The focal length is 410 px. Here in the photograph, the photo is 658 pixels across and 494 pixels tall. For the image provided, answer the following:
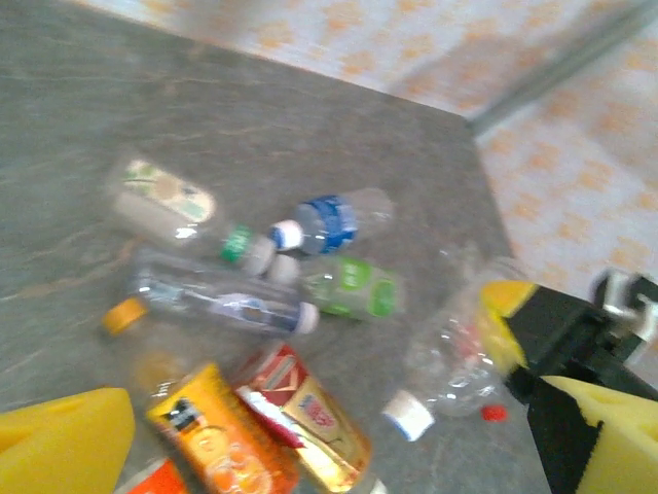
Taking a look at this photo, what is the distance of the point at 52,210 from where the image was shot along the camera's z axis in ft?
1.146

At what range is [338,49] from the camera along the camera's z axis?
0.581m

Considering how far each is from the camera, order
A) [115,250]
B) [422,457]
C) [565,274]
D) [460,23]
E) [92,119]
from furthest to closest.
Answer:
[565,274] > [460,23] > [422,457] > [92,119] > [115,250]

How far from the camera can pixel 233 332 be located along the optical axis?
15.86 inches

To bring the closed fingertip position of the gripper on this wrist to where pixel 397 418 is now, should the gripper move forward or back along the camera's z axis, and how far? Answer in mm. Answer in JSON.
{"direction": "forward", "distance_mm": 186}

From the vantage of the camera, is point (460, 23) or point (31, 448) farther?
point (460, 23)

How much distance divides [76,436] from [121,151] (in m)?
0.382

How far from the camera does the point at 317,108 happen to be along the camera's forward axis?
0.584m

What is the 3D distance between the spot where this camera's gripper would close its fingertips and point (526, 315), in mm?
242

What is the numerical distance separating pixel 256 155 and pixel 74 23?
230 millimetres

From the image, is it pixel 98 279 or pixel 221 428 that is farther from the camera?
pixel 98 279

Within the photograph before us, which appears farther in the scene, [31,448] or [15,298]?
[15,298]

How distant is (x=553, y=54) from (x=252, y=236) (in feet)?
2.099

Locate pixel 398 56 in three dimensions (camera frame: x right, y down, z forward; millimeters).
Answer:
(114, -295, 619)

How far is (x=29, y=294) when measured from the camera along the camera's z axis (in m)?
0.320

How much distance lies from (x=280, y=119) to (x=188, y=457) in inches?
15.91

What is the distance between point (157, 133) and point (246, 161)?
0.102 meters

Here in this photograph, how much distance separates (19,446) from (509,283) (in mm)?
316

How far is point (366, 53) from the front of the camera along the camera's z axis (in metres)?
0.599

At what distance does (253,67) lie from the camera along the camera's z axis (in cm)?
54.3

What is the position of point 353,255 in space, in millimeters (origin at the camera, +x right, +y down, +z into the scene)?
(38, 10, 526)

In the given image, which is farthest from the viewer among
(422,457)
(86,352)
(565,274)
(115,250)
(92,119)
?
(565,274)

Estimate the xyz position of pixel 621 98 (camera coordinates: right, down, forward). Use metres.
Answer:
(0.478, -0.240, 0.643)

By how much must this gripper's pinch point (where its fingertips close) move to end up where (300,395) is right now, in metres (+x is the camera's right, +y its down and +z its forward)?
(-0.021, 0.092, 0.254)

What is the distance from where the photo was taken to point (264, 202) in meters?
0.477

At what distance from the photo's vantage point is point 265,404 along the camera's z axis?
1.094 ft

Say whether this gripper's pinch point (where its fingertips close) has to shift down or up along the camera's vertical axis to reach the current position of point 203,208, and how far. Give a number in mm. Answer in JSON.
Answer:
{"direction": "up", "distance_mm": 70}
